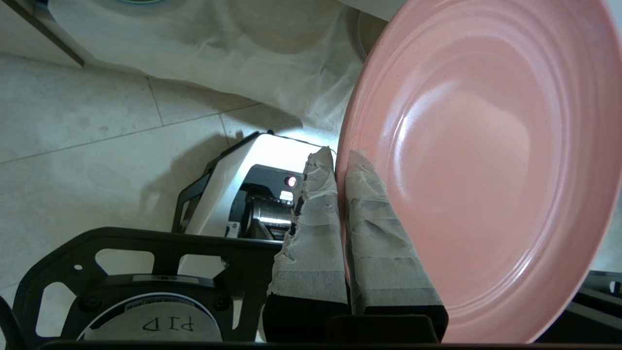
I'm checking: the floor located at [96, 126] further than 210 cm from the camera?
no
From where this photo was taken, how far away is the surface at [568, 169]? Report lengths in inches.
7.6 in, roughly.
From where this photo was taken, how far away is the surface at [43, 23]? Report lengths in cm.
It's 53.5 cm away.
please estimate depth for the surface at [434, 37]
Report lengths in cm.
Roughly 14.6 cm from the viewpoint.
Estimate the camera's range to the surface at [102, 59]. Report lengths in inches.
I'd estimate 26.3 in.
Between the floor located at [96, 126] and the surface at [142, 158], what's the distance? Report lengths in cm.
15.2 cm or so.
